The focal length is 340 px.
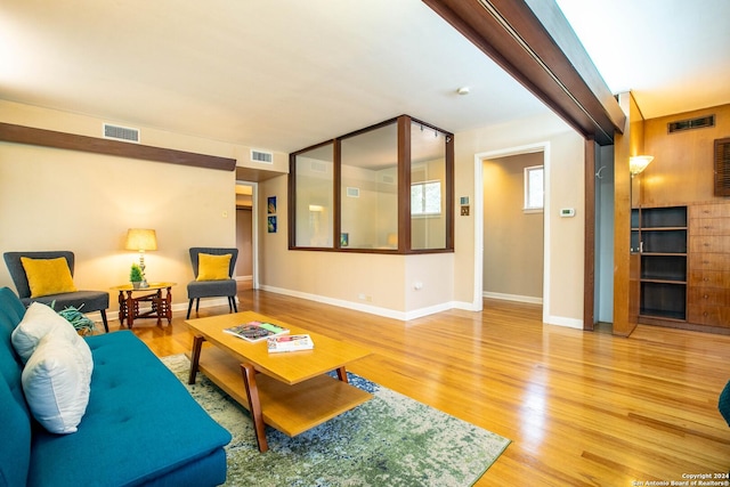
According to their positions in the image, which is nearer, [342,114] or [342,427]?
[342,427]

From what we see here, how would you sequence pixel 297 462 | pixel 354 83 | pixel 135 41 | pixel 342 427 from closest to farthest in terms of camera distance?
pixel 297 462, pixel 342 427, pixel 135 41, pixel 354 83

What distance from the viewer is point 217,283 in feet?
15.2

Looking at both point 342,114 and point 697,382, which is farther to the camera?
point 342,114

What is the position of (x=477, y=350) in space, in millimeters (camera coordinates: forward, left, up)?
(3258, -1076, -1027)

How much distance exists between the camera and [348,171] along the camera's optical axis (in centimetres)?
557

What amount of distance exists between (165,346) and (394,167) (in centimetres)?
352

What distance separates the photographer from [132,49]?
286 cm

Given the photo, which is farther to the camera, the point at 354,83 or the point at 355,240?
the point at 355,240

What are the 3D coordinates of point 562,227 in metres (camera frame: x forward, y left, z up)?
(4.26, -2.48, 0.20)

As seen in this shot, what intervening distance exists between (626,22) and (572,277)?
271cm

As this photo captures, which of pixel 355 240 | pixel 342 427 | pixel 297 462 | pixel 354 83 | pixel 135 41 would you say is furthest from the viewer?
pixel 355 240

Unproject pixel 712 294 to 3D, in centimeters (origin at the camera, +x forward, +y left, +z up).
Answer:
(383, -392, -58)

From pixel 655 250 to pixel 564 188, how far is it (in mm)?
1504

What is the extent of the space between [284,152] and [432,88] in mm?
3564

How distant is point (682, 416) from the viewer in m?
2.05

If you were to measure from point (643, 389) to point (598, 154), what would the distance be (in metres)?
3.01

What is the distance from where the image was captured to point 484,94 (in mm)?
3721

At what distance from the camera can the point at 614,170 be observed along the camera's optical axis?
158 inches

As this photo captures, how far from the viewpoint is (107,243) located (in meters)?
4.52

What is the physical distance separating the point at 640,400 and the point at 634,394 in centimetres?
10

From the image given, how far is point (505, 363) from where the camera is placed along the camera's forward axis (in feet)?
9.60

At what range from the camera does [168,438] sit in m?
1.15
